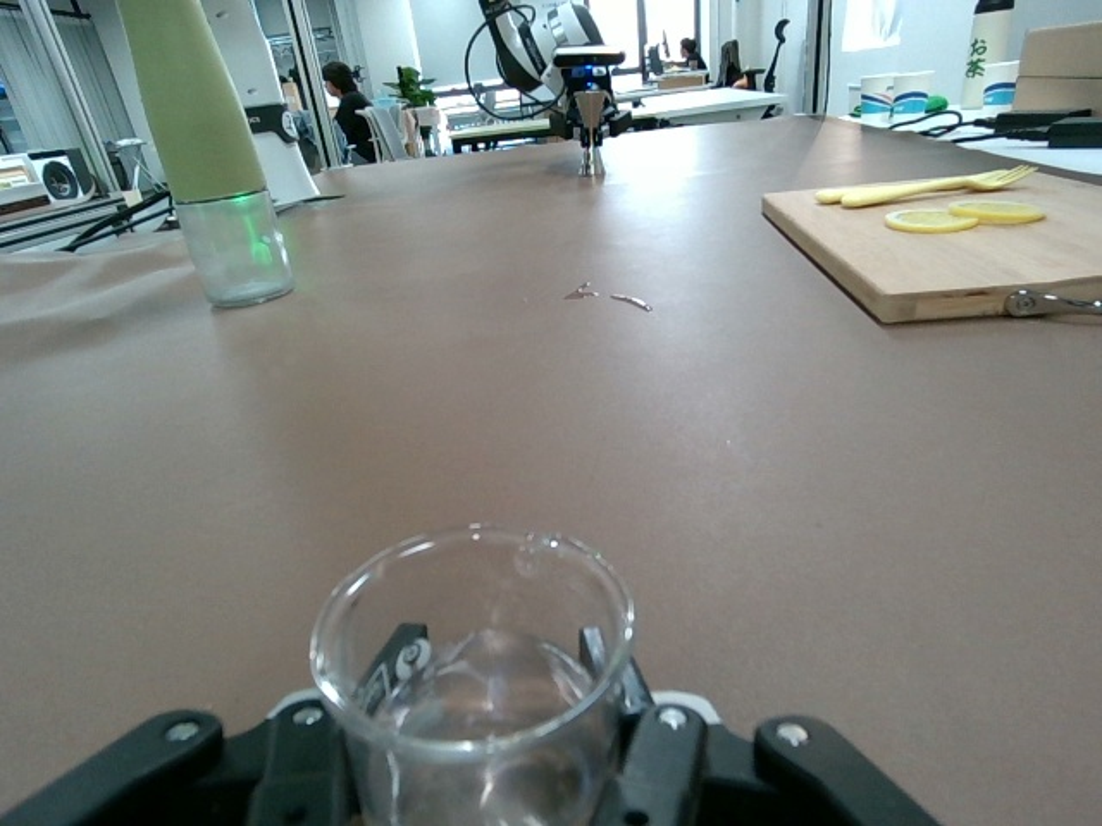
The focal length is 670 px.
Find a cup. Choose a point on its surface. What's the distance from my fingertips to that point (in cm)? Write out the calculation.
Where the fingertips would meet: at (511, 658), depth ≈ 16.4 cm
Cup: at (484, 723), depth ≈ 13.2 cm
Ahead = object depth - fingertip depth = 13.2 - 16.4 = -3.2 cm
Right of the fingertips ≈ -0.3 cm
Down from the fingertips ≈ 0.1 cm
Straight-line distance = √(ahead² + right² + down²) = √((-3.2)² + (-0.3)² + 0.1²) = 3.2 cm
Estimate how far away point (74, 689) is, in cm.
18.0
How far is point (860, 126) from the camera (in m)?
1.240
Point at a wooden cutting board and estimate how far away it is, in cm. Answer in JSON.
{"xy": [904, 276], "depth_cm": 36.7}
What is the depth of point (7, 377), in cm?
43.5
